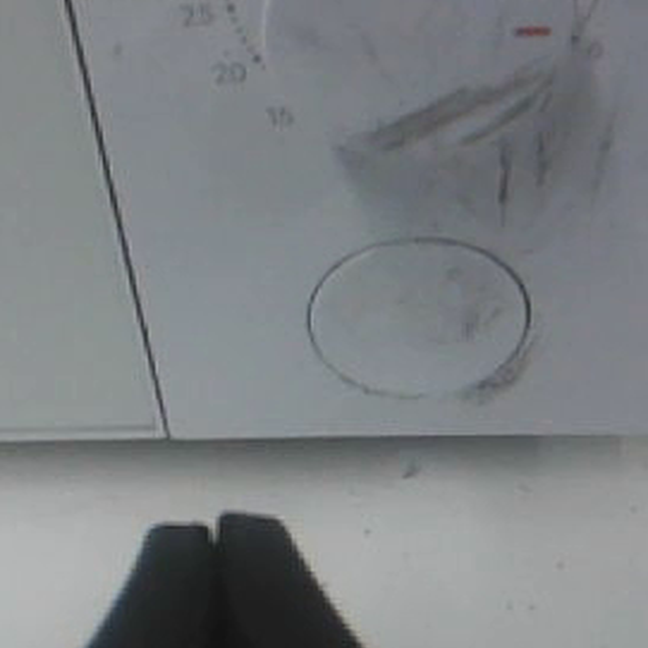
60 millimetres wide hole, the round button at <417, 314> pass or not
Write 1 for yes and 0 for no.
1
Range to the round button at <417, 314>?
197 millimetres
